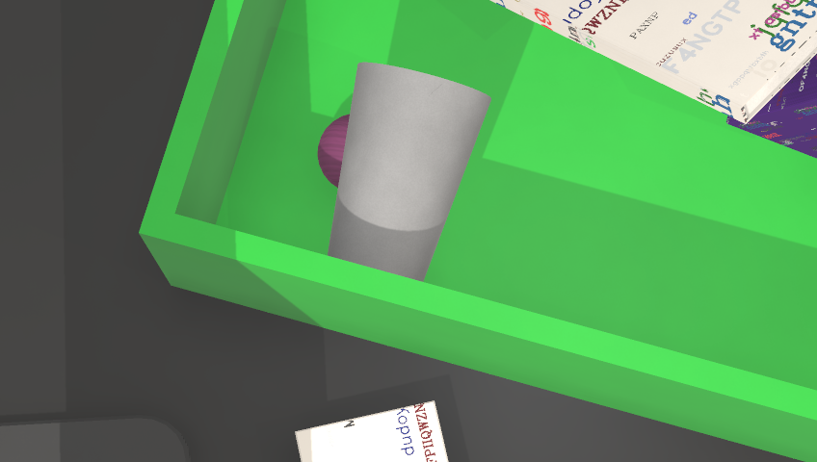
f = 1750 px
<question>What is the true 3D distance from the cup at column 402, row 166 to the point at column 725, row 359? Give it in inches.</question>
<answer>about 8.4 in</answer>
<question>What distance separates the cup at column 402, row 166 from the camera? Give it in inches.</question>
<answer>about 34.0 in</answer>
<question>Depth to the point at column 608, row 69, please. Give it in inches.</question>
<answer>about 38.3 in</answer>
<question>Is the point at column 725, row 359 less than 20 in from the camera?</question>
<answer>no</answer>
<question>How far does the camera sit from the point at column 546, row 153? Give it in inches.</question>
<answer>about 37.9 in</answer>
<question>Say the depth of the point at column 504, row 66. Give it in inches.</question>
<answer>about 38.3 in</answer>
